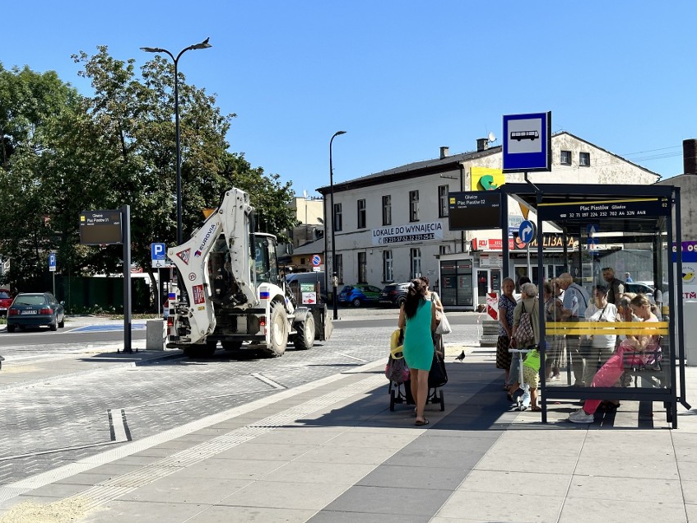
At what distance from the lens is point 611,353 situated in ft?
30.3

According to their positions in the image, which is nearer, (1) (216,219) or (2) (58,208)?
(1) (216,219)

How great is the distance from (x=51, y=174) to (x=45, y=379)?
32027mm

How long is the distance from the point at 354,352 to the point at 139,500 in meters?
14.4

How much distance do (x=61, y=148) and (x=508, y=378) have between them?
38.0 meters

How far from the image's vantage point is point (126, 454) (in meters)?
8.20

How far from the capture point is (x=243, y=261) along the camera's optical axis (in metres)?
18.5

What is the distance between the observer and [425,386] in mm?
9304

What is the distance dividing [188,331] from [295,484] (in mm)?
12610

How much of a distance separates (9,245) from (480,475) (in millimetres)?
45067

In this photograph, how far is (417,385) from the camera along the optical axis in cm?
943

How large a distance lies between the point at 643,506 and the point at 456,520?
1295mm

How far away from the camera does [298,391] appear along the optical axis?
1275 centimetres

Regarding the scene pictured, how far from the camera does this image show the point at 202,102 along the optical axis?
4500 centimetres

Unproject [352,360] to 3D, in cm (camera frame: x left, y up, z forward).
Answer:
(-9, -213, 1836)

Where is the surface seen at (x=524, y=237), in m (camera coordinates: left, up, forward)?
(-3.83, 0.52, 18.50)

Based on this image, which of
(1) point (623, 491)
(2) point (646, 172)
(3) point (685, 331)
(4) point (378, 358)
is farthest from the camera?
(2) point (646, 172)

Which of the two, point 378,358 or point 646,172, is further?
point 646,172

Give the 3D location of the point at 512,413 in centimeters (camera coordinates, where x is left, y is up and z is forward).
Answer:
(-190, -177, 987)

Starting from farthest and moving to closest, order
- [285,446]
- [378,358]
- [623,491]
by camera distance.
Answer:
1. [378,358]
2. [285,446]
3. [623,491]

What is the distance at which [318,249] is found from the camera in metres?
65.6

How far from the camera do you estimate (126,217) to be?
19873 mm

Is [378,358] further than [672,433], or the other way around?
[378,358]
